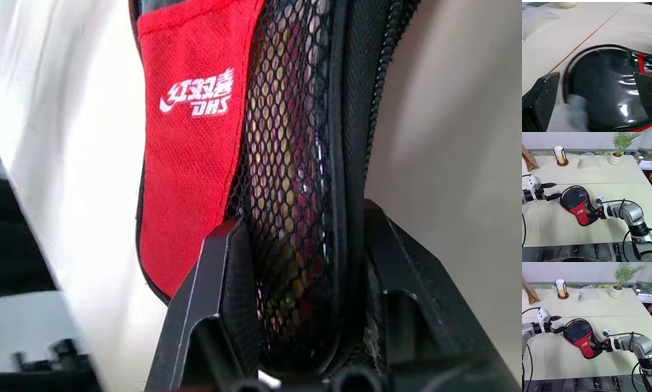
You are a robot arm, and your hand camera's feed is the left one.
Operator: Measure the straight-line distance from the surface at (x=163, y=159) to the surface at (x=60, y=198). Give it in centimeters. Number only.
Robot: 12.5
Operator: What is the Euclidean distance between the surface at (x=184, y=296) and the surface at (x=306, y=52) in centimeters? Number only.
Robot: 5.7
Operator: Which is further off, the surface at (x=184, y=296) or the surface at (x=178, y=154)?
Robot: surface at (x=178, y=154)
